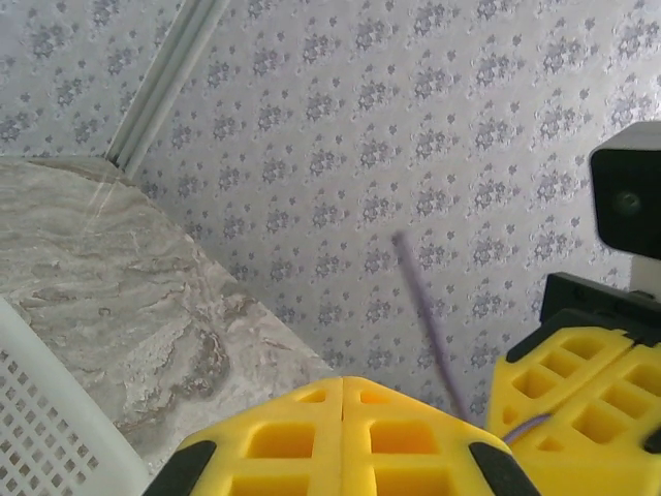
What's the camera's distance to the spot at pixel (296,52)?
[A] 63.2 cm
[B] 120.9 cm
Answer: A
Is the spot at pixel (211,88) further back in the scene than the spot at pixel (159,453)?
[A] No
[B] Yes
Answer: B
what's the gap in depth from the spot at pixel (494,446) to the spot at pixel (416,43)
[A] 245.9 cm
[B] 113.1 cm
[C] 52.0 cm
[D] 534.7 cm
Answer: C
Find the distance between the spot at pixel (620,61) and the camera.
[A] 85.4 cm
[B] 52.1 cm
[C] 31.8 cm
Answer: B
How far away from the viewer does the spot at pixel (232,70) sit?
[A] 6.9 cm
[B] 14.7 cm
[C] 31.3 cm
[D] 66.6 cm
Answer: D
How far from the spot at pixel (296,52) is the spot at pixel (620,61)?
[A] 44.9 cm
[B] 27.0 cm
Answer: A
